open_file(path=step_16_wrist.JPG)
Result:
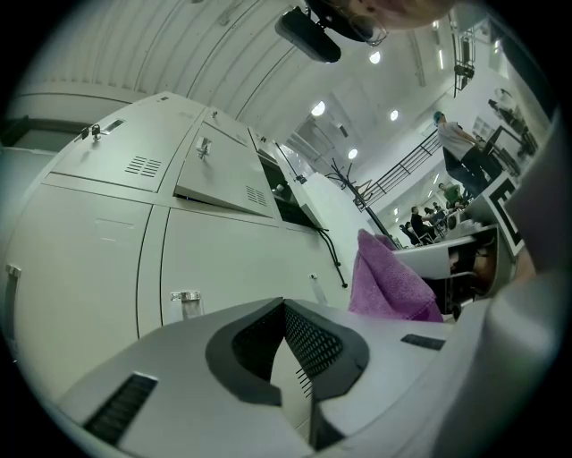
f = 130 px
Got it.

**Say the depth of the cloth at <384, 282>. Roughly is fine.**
around 10 cm

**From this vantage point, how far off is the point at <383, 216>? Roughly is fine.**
around 480 cm

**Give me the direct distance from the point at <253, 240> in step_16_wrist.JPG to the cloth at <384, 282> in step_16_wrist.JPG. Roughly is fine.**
around 25 cm

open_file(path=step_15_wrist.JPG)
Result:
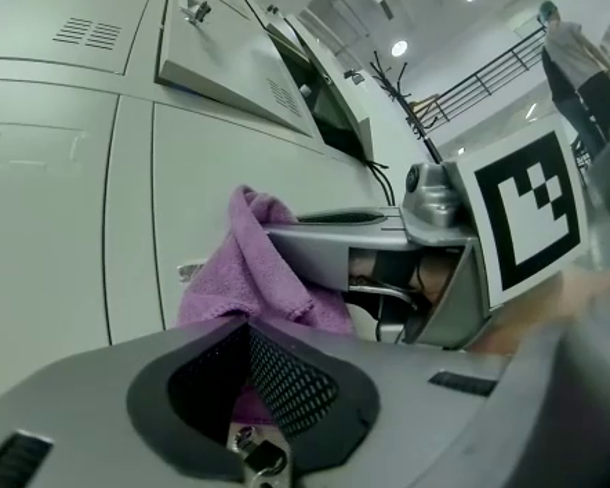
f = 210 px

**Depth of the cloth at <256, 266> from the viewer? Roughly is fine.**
around 12 cm

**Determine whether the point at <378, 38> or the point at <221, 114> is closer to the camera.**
the point at <221, 114>

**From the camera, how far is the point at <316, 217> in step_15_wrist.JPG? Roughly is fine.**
around 17 cm

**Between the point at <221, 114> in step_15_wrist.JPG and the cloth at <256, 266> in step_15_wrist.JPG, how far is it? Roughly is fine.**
around 17 cm

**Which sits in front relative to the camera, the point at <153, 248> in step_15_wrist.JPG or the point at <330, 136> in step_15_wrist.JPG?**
the point at <153, 248> in step_15_wrist.JPG

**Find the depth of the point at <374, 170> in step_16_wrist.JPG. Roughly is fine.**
around 466 cm

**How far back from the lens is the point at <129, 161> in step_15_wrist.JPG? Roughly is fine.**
around 10 cm

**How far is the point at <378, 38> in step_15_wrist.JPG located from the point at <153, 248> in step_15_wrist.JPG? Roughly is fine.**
around 560 cm

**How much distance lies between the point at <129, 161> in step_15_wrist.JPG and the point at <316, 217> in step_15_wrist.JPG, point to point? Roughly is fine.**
around 15 cm

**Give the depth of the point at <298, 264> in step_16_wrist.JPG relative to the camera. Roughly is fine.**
around 34 cm

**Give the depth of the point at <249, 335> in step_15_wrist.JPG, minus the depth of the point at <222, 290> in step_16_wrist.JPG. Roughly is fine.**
-9 cm

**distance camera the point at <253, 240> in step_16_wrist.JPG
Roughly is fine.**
around 29 cm

